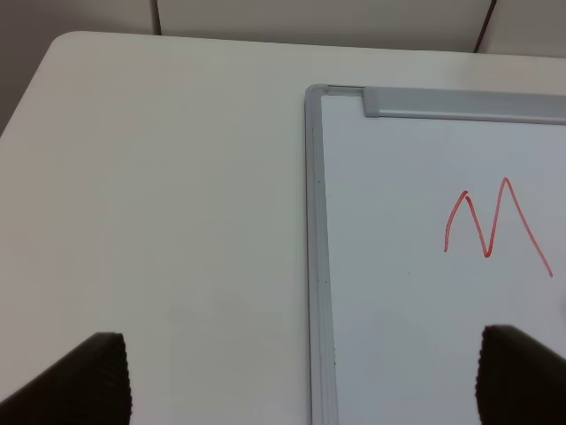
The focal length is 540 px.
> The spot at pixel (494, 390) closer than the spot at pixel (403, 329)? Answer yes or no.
Yes.
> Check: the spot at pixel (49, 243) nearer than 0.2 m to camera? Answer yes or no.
No.
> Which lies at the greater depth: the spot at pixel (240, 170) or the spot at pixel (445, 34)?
My answer is the spot at pixel (445, 34).
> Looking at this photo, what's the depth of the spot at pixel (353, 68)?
The depth is 0.600 m.
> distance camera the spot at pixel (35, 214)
It's about 0.446 m away.
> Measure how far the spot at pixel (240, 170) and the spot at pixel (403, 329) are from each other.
Looks like 0.202 m.
